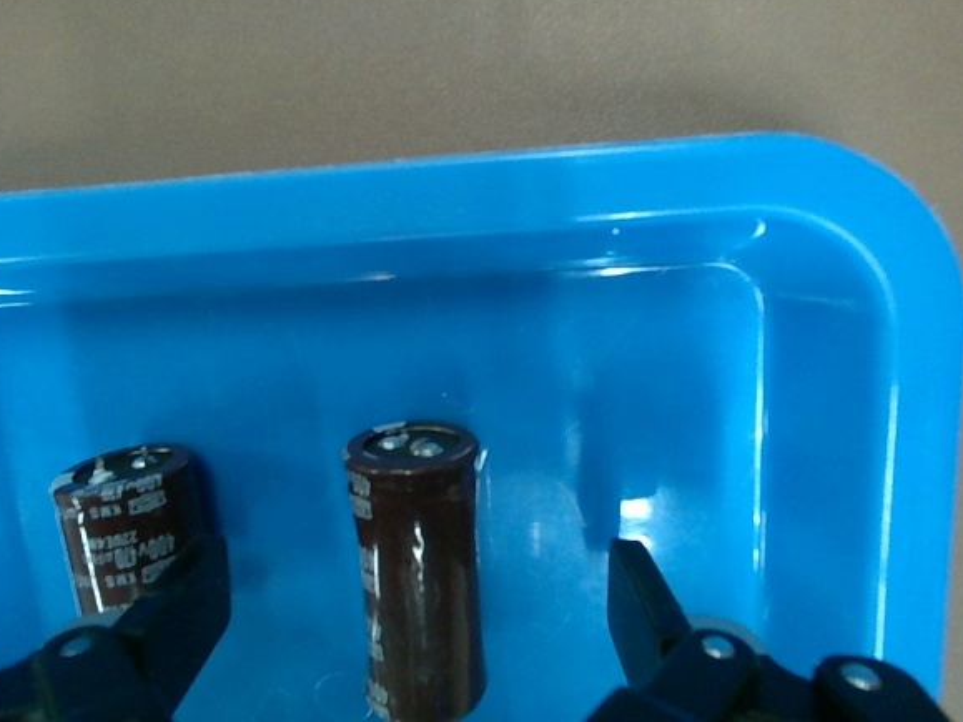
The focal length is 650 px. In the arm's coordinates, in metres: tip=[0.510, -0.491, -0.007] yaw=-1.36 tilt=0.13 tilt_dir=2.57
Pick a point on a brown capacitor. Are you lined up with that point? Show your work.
Brown capacitor: pixel (418, 564)
Going straight down, the gripper lands at: (418, 573)
Error right in the picture ≈ 0.004 m
Error up in the picture ≈ 0.019 m
Picture right, in the arm's axes = (cos(yaw), sin(yaw)) = (cos(-1.36), sin(-1.36)) = (0.209, -0.978)
Picture up, in the arm's axes = (-sin(yaw), cos(yaw)) = (0.978, 0.209)
Move = error right × picture right + error up × picture up = 0.004 × (0.209, -0.978) + 0.019 × (0.978, 0.209) = (0.019, 0.000) m
Target = tip + move = (0.510, -0.491) + (0.019, 0.000) = (0.529, -0.491) m
Distance to move = √(0.019² + 0.000²) = 0.019 m
Lined up (within 0.02 m)? 0.019 < 0.02, so yes
